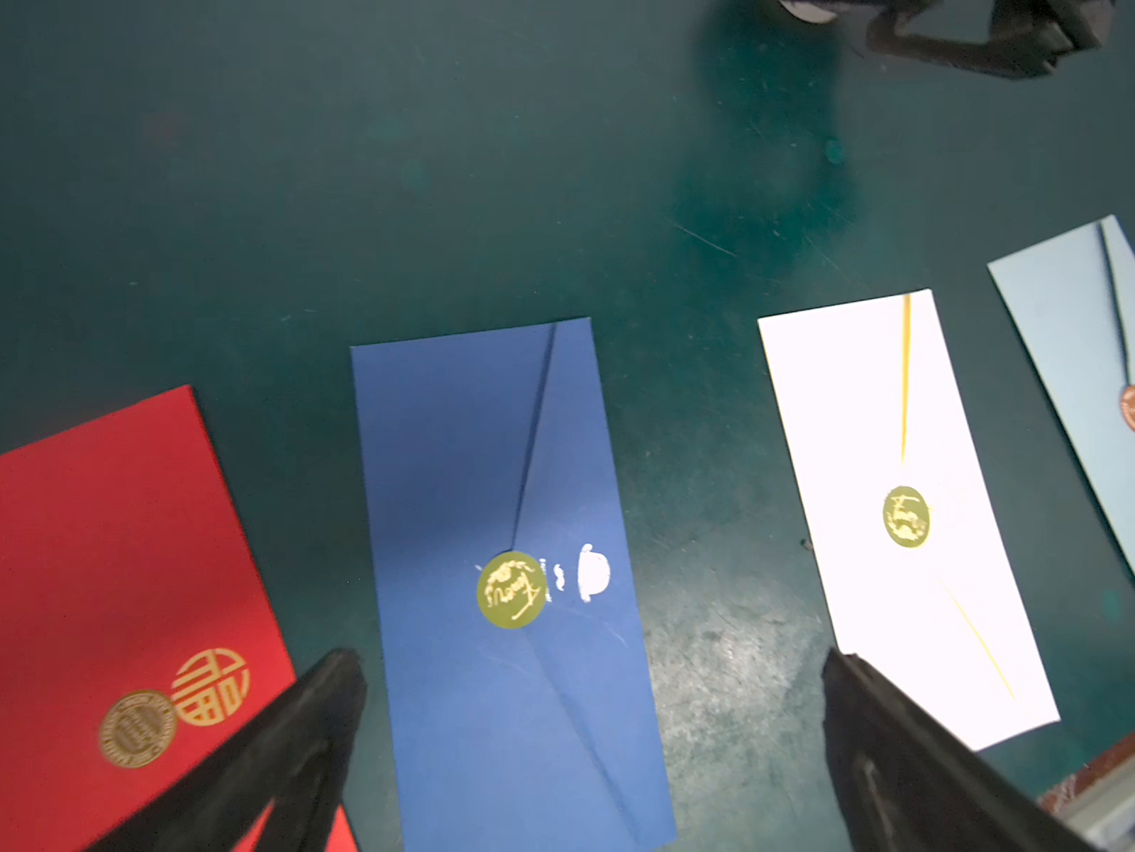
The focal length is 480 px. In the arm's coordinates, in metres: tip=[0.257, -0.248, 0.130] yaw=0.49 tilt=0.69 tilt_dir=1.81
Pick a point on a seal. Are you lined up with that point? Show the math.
Seal: at (512, 591)
Where the gripper would land if it went straight down: (543, 587)
Gap right in the picture ≈ -0.013 m
Gap up in the picture ≈ -0.001 m
Picture right, in the arm's axes = (cos(yaw), sin(yaw)) = (cos(0.49), sin(0.49)) = (0.882, 0.471)
Picture up, in the arm's axes = (-sin(yaw), cos(yaw)) = (-0.471, 0.882)
Move = gap right × picture right + gap up × picture up = -0.013 × (0.882, 0.471) + (-0.001) × (-0.471, 0.882) = (-0.011, -0.007) m
Target = tip + move = (0.257, -0.248) + (-0.011, -0.007) = (0.246, -0.255) m
Length of the move = √((-0.011)² + (-0.007)²) = 0.013 m
Lined up (within 0.02 m)? 0.013 < 0.02, so yes
